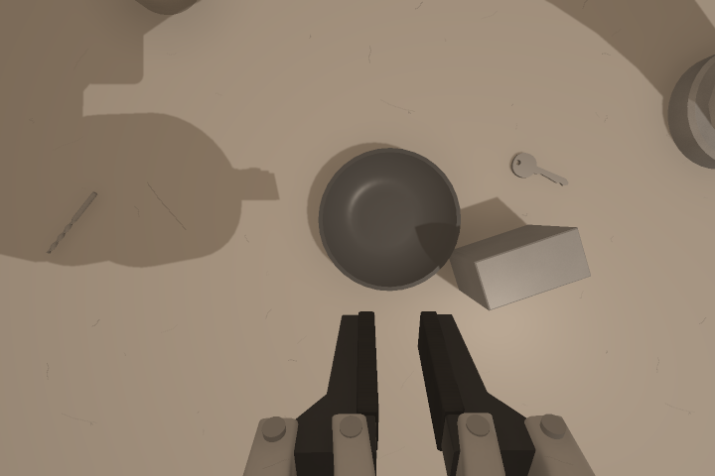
### In image terms, is the key left of the end effector? Reply YES or NO.
NO

### The drill bit within 13 centimeters of the fingers' ends? Reply YES or NO.
NO

### How far is the box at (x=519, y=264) from the end of the gripper fingers?
about 14.3 centimeters

### Fingertips: closer than 8 centimeters to the bowl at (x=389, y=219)? Reply YES or NO.
NO

### What's the lateral misalignment of the spot at (x=556, y=14) relative to the jaws?
13.9 centimeters to the right

### Is my end effector aligned on the spot at (x=377, y=319) inside 5 centimeters? Reply YES or NO.
NO

